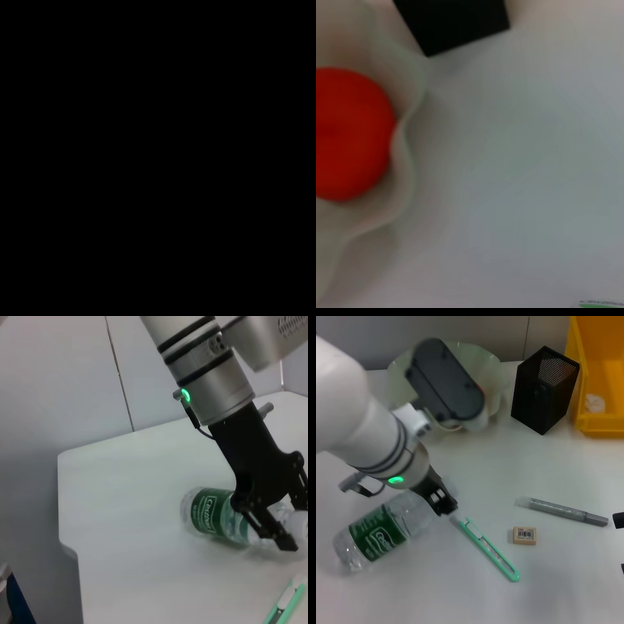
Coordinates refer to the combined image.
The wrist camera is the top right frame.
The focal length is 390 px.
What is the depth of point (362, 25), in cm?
27.2
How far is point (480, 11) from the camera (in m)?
0.279
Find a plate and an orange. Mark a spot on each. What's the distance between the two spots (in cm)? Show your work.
Plate: at (401, 172), depth ≈ 25.1 cm
Orange: at (344, 132), depth ≈ 23.6 cm
Offset across the image ≈ 3.9 cm
Depth offset = 25.1 - 23.6 = 1.5 cm
Total distance = sqrt(offset across the image^2 + depth offset^2) = sqrt(3.9^2 + 1.5^2) = 4.2 cm
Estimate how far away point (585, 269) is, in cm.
24.2
